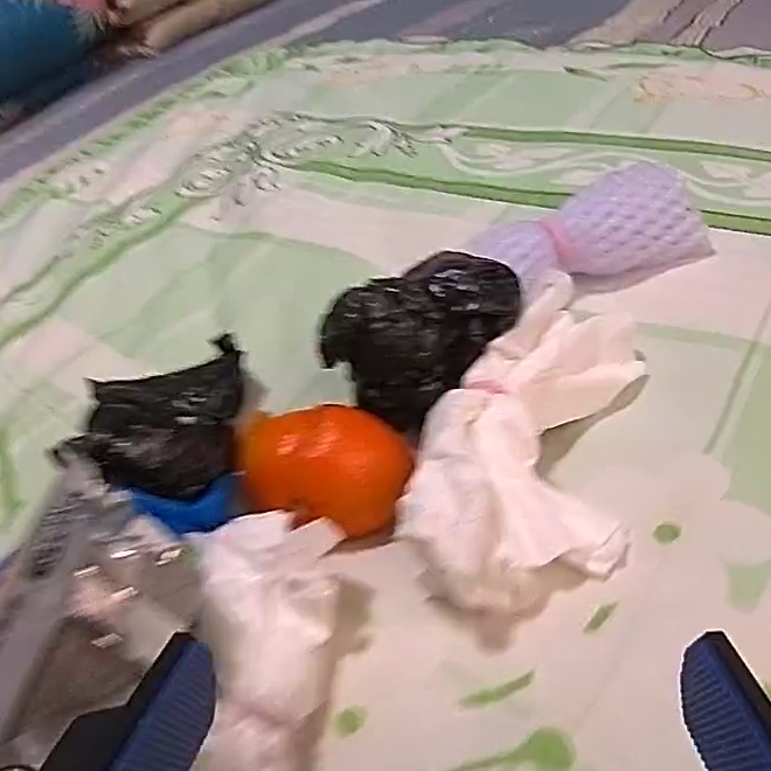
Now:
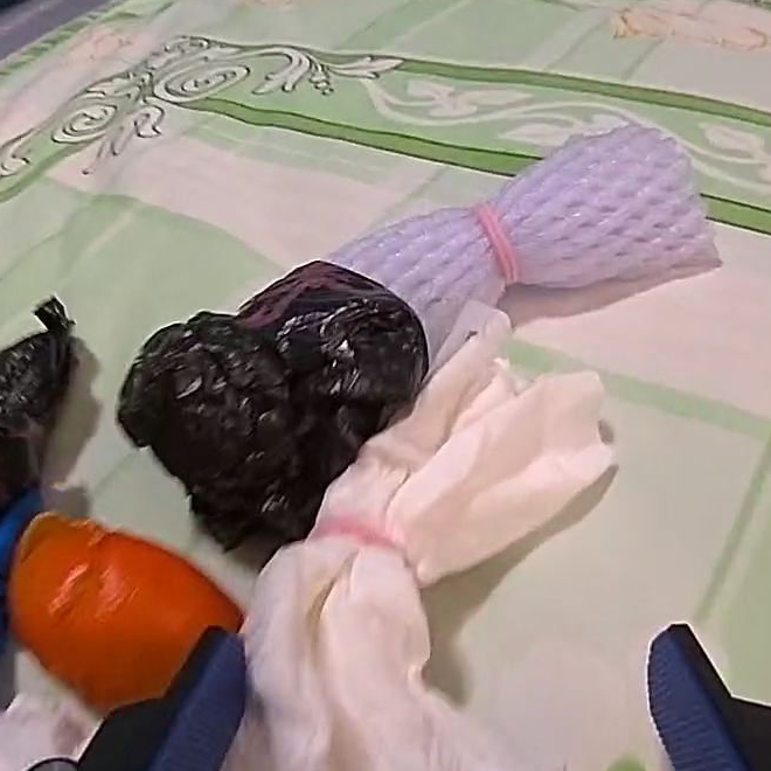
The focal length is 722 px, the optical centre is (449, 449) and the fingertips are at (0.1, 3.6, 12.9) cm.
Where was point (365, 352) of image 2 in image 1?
[487, 288]
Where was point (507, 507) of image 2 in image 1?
[578, 388]
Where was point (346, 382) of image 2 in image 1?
[478, 304]
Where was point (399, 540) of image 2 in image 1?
[515, 392]
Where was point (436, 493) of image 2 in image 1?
[534, 372]
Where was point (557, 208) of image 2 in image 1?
[597, 218]
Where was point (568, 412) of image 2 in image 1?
[613, 337]
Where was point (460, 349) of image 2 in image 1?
[543, 294]
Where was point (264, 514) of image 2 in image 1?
[423, 395]
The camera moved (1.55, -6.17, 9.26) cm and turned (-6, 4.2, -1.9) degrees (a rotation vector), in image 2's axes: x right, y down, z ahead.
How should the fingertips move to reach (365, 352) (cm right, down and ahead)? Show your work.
In image 1: (487, 288)
Lens distortion: small
With the camera's turn undone = (487, 288) rotated by (6, -4.2, 1.9) degrees = (441, 207)
Parallax in y = 207 − 352 = -145 px
Pixels from centre = 207 − 449 = -242 px
Depth = (focal length × move down − pixels from centre × move ahead) ÷ parallax = (722 × (-6.17) − (-242) × 9.26) ÷ (-145) = (-4454.74 − (-2240.92)) ÷ (-145) = -2213.82 ÷ (-145) = 15.3 cm
Right of the camera = (x − centre x) × depth ÷ focal length = (365 − 449) × 15.3 ÷ 722 = -1.8 cm
Down from the camera = (y − centre y) × depth ÷ focal length = (352 − 449) × 15.3 ÷ 722 = -2.1 cm
From the fingertips = (right, down, depth) − fingertips = (-1.8, -2.1, 15.3) − (0.1, 3.6, 12.9) = (-1.9, -5.7, 2.4) cm
Between the fingers? no
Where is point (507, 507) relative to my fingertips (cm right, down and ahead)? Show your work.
In image 1: (578, 388)
Lens distortion: small
With the camera's turn undone = (578, 388) rotated by (6, -4.2, 1.9) degrees = (529, 315)
Parallax in y = 315 − 507 = -192 px
Pixels from centre = 315 − 449 = -134 px
Depth = (focal length × move down − pixels from centre × move ahead) ÷ parallax = (722 × (-6.17) − (-134) × 9.26) ÷ (-192) = (-4454.74 − (-1240.84)) ÷ (-192) = -3213.9 ÷ (-192) = 16.7 cm
Right of the camera = (x − centre x) × depth ÷ focal length = (507 − 449) × 16.7 ÷ 722 = 1.3 cm
Down from the camera = (y − centre y) × depth ÷ focal length = (507 − 449) × 16.7 ÷ 722 = 1.3 cm
From the fingertips = (right, down, depth) − fingertips = (1.3, 1.3, 16.7) − (0.1, 3.6, 12.9) = (1.2, -2.3, 3.8) cm
Between the fingers? no
